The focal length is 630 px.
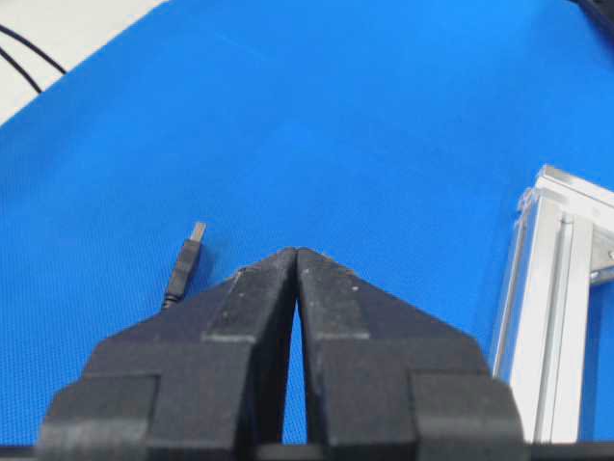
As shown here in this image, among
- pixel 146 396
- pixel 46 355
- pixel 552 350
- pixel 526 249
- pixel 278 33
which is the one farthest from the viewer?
pixel 278 33

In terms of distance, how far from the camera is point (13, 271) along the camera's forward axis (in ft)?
0.84

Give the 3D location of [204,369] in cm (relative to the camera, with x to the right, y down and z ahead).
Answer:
(-1.2, 1.7, 7.4)

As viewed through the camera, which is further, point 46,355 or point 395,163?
point 395,163

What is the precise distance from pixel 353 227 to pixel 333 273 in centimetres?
19.0

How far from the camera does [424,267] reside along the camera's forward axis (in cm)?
30.6

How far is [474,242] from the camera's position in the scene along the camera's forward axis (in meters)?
0.33

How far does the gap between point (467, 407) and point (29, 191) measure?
260 millimetres

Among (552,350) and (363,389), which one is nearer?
(363,389)

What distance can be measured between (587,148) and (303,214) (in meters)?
0.21

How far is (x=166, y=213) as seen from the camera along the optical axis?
0.29 metres

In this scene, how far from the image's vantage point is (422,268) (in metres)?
0.30

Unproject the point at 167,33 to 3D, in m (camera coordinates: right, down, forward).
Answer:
(-0.085, -0.120, 0.381)

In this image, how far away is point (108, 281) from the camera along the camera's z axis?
26.2 cm

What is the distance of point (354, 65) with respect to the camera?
1.332 ft

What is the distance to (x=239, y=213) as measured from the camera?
0.992ft

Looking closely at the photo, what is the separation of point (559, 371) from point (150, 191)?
202 mm
